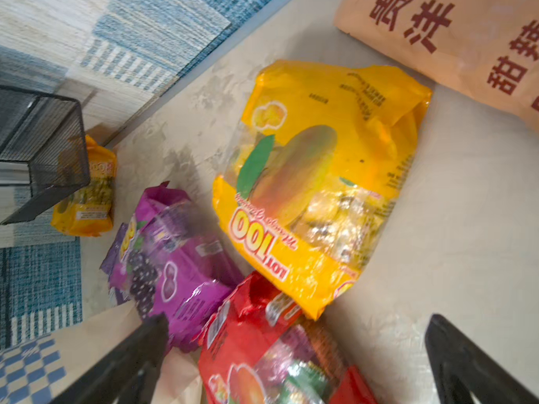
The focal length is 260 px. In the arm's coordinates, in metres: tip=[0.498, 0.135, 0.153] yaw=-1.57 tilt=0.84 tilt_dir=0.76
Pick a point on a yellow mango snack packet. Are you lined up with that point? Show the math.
Yellow mango snack packet: at (309, 181)
Where the gripper would land if lowered vertically: (397, 269)
Gap right in the picture ≈ -0.039 m
Gap up in the picture ≈ 0.060 m
Picture right, in the arm's axes = (cos(yaw), sin(yaw)) = (cos(-1.57), sin(-1.57)) = (0.001, -1.000)
Picture up, in the arm's axes = (-sin(yaw), cos(yaw)) = (1.000, 0.001)
Move = gap right × picture right + gap up × picture up = -0.039 × (0.001, -1.000) + 0.060 × (1.000, 0.001) = (0.060, 0.039) m
Target = tip + move = (0.498, 0.135) + (0.060, 0.039) = (0.558, 0.174) m
Distance to move = √(0.060² + 0.039²) = 0.072 m
Lined up (within 0.02 m)? 0.072 ≥ 0.02, so no
